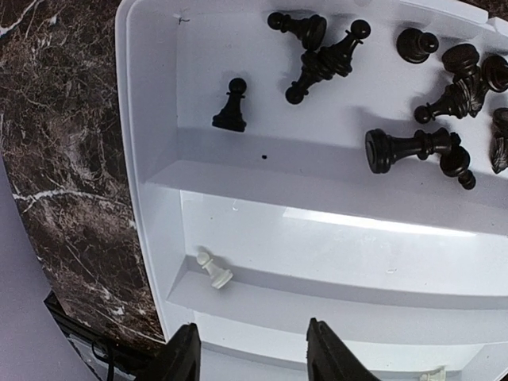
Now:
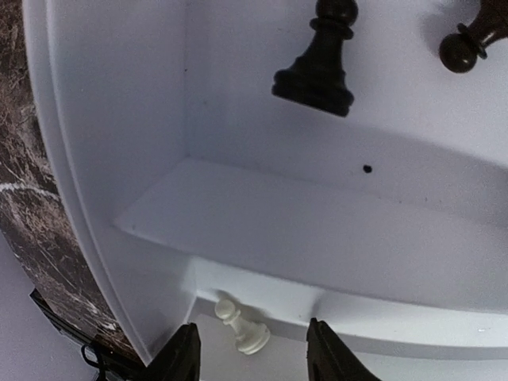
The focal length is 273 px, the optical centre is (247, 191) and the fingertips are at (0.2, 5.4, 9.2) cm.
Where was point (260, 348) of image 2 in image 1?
[225, 283]
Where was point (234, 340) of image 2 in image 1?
[210, 283]
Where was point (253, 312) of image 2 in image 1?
[221, 260]
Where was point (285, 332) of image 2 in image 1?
[244, 277]
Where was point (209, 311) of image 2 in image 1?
[193, 265]
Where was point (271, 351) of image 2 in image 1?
[236, 292]
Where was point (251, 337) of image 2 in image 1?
[219, 276]
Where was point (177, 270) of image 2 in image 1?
[174, 235]
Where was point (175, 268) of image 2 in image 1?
[173, 234]
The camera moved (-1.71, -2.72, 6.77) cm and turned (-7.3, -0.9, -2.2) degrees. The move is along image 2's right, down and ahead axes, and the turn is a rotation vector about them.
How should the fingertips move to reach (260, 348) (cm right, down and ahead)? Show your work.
Match in image 1: (225, 283)
Lens distortion: too large to triangulate
Depth ≈ 9.9 cm
Right of the camera ≈ 0.6 cm
Down from the camera ≈ 6.4 cm
From the fingertips = (right, down, depth) - fingertips = (0.6, 6.4, 9.9) - (0.2, 5.4, 9.2) = (0.4, 1.0, 0.7) cm
Between the fingers? maybe
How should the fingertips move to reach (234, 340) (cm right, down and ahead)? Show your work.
Match in image 1: (210, 283)
Lens distortion: too large to triangulate
Depth ≈ 10.5 cm
Right of the camera ≈ -0.5 cm
Down from the camera ≈ 6.4 cm
From the fingertips = (right, down, depth) - fingertips = (-0.5, 6.4, 10.5) - (0.2, 5.4, 9.2) = (-0.7, 1.0, 1.3) cm
Between the fingers? maybe
